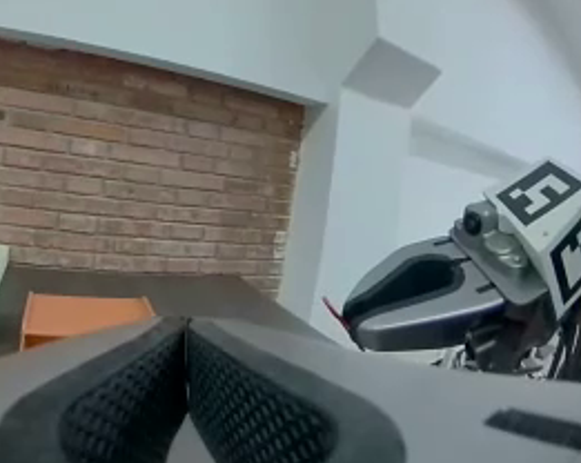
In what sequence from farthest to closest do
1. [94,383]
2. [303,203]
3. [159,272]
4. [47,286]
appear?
[303,203] > [159,272] > [47,286] > [94,383]

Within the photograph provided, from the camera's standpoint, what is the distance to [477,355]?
25.1 cm

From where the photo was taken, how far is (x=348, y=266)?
133.8 centimetres

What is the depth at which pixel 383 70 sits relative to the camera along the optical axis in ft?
3.827

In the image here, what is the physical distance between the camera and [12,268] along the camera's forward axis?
77.9 centimetres

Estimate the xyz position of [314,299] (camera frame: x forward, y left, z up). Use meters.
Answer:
(1.282, -0.092, -0.247)

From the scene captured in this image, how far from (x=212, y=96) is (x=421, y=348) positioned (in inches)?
41.62

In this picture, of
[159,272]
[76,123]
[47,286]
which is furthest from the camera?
[159,272]

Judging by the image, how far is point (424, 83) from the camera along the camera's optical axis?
1.300 metres

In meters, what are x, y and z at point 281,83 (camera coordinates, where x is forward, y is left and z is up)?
(1.074, 0.013, 0.493)

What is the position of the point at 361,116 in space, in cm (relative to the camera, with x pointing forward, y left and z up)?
(125.0, -28.1, 41.9)

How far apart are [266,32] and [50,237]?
3.190ft

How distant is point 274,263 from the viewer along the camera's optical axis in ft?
4.573

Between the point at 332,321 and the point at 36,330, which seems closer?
the point at 36,330

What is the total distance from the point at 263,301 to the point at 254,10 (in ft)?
3.107

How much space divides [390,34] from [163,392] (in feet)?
4.115

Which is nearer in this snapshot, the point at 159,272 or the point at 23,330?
the point at 23,330

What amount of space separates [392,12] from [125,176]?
108.5cm

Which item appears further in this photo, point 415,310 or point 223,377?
point 415,310

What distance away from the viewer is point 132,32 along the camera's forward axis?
2.440 feet

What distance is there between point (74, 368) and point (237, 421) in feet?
0.140

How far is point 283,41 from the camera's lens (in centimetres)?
104.4

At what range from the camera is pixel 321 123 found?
1247mm
